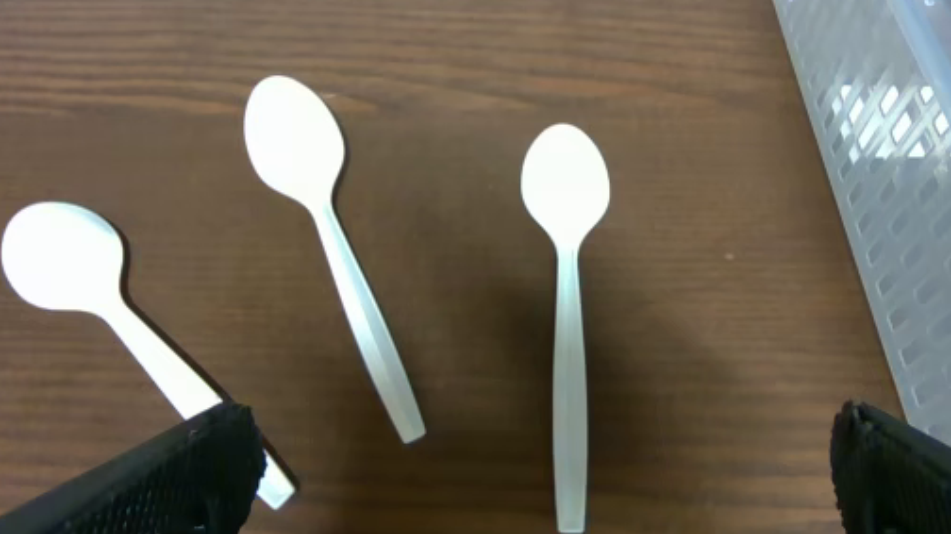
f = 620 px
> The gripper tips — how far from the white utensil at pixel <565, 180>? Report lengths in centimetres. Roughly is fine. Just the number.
17
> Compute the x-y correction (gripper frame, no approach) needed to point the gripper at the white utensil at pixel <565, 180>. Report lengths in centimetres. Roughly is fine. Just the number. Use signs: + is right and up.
[1, -3]
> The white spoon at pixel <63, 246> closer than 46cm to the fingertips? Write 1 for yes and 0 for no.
1
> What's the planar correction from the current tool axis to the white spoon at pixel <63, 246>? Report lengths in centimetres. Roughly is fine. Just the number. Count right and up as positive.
[-18, -4]
